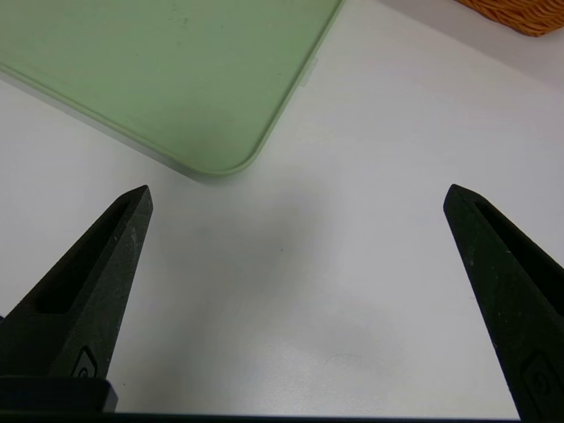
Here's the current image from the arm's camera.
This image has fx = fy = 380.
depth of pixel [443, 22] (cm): 35.1
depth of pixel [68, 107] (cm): 27.7
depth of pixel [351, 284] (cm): 27.3
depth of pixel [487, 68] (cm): 34.3
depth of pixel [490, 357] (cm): 27.4
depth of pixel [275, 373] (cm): 25.0
